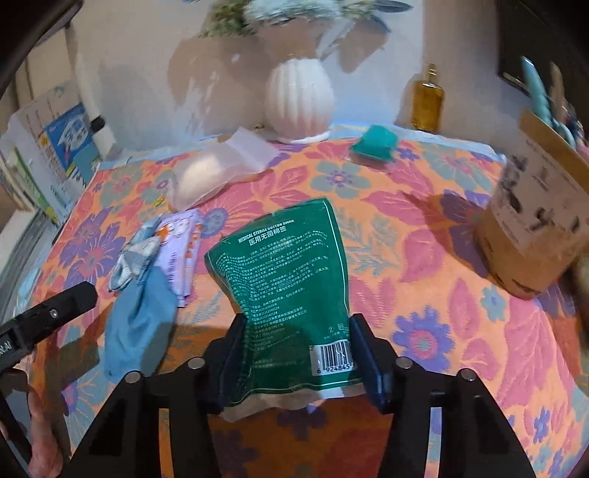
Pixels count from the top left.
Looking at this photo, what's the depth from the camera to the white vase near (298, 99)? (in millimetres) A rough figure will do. 213 mm
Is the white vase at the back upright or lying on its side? The white vase is upright.
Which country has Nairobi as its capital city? Kenya
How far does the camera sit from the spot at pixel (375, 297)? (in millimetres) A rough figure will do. 132 mm
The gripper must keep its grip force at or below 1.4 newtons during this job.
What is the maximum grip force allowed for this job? The maximum grip force allowed is 1.4 newtons.
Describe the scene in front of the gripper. A table covered with a bright floral cloth holds several small packets and bundles, with a printed packet between the gripper's black fingers. Behind them, a vase of flowers and a small bottle stand near a pale wall. Books are on the left, and a container holding some long objects is on the right.
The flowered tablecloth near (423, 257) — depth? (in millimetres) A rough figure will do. 145 mm
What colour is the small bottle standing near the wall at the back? The small bottle is amber.
